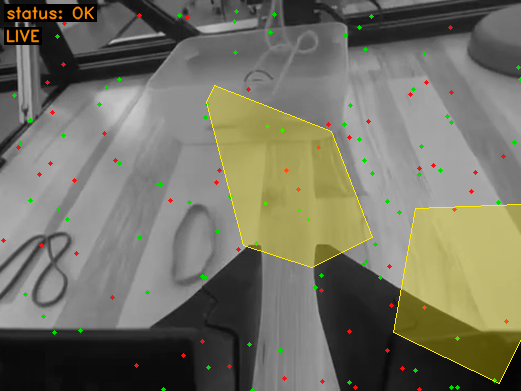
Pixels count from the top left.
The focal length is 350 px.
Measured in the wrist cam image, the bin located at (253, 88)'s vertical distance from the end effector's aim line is 1.4 inches up.
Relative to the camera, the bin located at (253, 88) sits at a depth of 12.2 inches.
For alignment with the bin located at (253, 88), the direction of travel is left.
